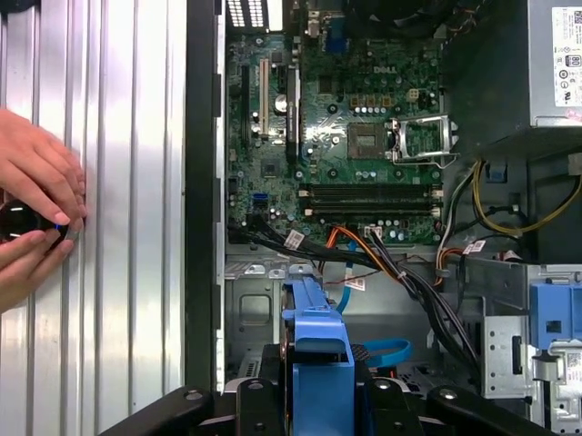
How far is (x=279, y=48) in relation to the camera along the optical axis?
420mm

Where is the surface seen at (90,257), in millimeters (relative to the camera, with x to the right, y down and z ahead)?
(-237, 43, 428)

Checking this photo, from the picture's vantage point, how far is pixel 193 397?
0.346 feet

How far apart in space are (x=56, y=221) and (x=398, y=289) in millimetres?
389

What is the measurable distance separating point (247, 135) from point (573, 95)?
299 millimetres

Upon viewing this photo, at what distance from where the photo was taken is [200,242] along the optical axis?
0.253 metres

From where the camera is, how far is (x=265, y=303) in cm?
42.3

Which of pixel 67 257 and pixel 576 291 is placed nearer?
pixel 576 291

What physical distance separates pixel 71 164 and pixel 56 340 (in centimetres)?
20.9

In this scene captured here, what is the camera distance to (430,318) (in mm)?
325

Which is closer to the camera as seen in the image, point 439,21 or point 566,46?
point 566,46

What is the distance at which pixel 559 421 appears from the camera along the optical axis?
0.882 ft

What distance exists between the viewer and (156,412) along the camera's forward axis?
9.8cm

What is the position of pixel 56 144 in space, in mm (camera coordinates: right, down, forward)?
(-270, -90, 416)

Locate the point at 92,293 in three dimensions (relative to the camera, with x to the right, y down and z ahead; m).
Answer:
(-0.234, 0.086, 0.427)

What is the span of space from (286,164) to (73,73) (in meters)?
0.287

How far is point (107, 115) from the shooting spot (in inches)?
17.11

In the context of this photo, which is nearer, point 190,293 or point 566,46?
point 190,293

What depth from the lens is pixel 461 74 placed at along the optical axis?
383mm

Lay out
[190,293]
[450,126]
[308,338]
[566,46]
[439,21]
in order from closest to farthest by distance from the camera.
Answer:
[308,338] → [190,293] → [566,46] → [439,21] → [450,126]

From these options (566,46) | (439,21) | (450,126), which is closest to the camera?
(566,46)

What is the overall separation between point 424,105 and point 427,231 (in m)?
0.146

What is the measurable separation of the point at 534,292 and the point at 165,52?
0.456 metres
